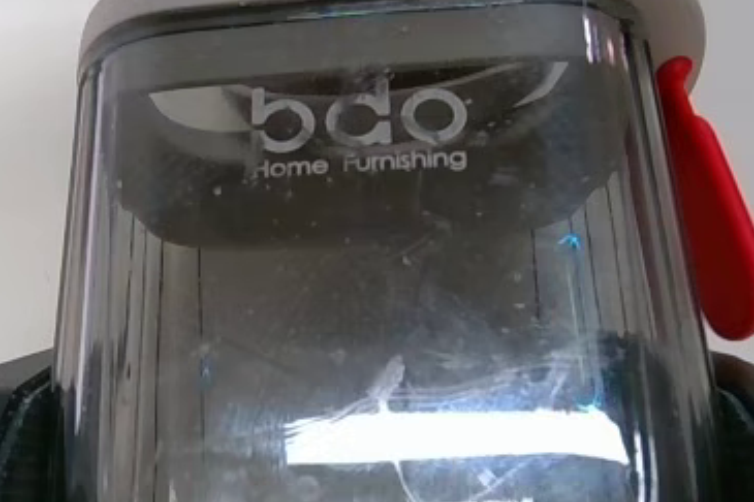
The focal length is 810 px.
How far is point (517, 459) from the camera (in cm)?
7.4
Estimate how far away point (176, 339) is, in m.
0.082
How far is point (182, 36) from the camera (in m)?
0.092
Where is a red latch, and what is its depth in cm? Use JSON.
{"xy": [730, 263], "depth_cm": 9.7}
